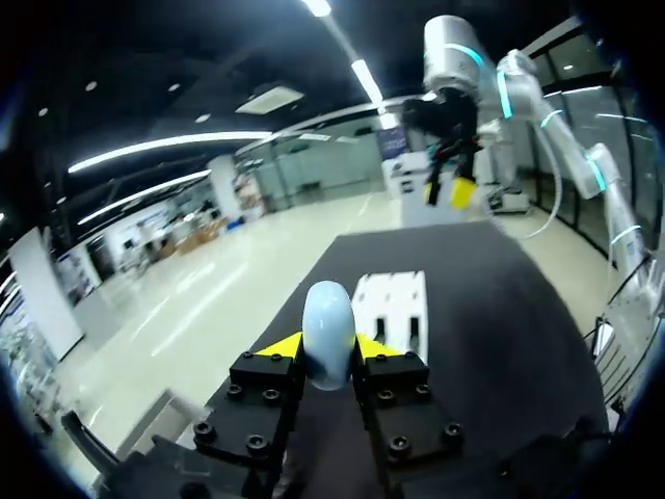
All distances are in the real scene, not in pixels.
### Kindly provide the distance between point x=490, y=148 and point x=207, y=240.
about 6.86 meters

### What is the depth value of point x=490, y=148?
about 2.96 meters

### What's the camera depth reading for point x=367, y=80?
about 2.74 meters

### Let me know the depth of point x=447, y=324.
about 0.35 meters

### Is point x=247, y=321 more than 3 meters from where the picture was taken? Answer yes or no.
no

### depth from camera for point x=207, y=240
about 5.13 meters

